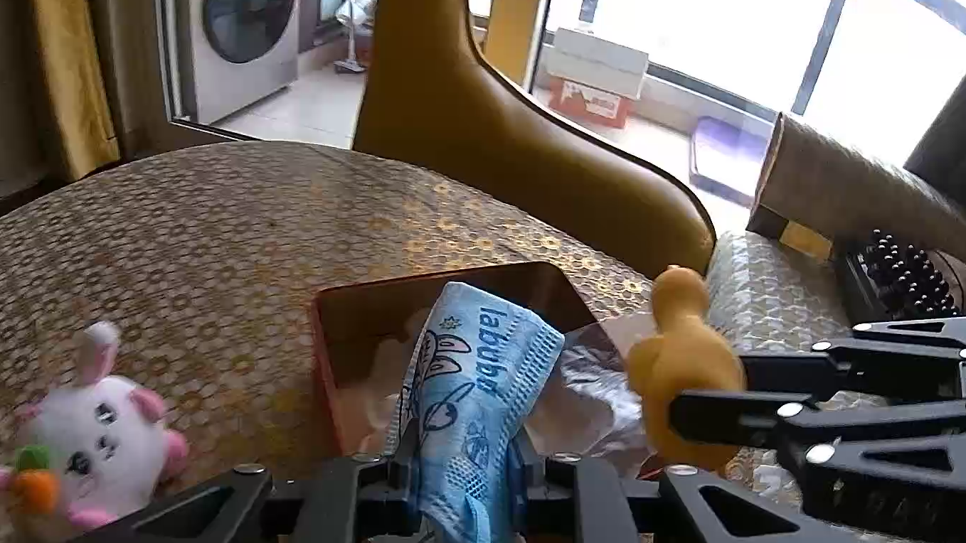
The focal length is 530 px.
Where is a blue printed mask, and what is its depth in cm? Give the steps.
Location: (484, 359)
Endpoints: (396, 413), (509, 442)
Span in the image = √((509 - 396)² + (442 - 413)²) = 117 px
Actual span ≈ 2.8 cm
Depth = focal length · actual span / span in the image = 530 · 2.8 / 117 = 12.7 cm
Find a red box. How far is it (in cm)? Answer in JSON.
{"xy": [582, 102], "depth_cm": 212.5}
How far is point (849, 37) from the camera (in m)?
1.722
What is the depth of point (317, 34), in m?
2.141
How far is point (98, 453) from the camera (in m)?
0.209
